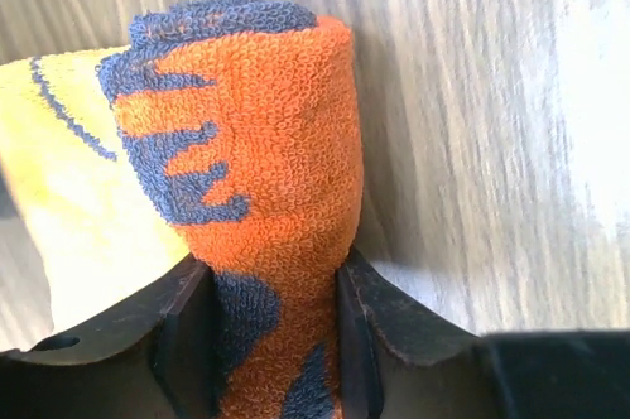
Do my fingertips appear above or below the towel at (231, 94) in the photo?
In the photo, the fingertips are below the towel at (231, 94).
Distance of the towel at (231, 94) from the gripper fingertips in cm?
Close to 5.9 centimeters.
